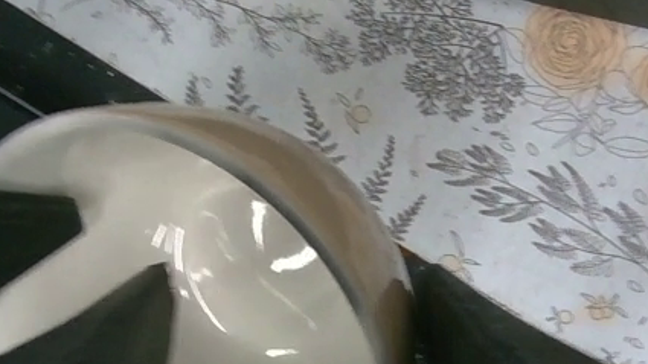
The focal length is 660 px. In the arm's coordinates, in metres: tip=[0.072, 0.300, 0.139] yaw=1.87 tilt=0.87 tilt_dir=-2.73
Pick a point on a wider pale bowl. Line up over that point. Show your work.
Wider pale bowl: at (203, 192)
Spot straight below the gripper: (308, 266)
Gap right in the image ≈ -0.028 m
Gap up in the image ≈ 0.020 m
Image right, in the arm's axes = (cos(yaw), sin(yaw)) = (cos(1.87), sin(1.87)) = (-0.295, 0.956)
Image up, in the arm's axes = (-sin(yaw), cos(yaw)) = (-0.956, -0.295)
Move = gap right × image right + gap up × image up = -0.028 × (-0.295, 0.956) + 0.020 × (-0.956, -0.295) = (-0.011, -0.033) m
New position = tip + move = (0.072, 0.300) + (-0.011, -0.033) = (0.061, 0.267) m
Length of the move = √((-0.011)² + (-0.033)²) = 0.035 m
Lined up already (within 0.02 m)? 0.035 ≥ 0.02, so no
